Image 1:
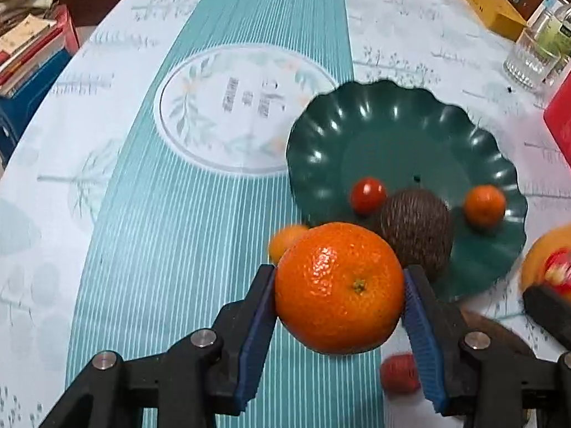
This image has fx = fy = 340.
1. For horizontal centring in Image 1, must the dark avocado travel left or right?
left
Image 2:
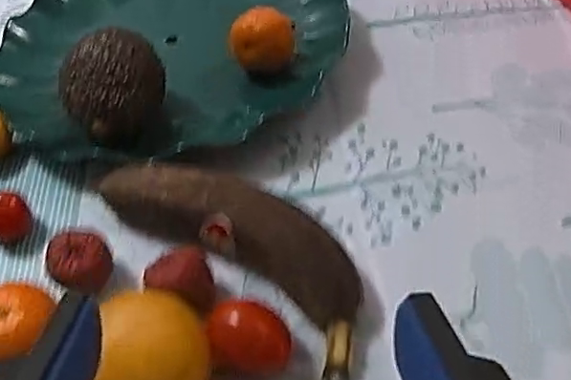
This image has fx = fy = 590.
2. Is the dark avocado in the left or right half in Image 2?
left
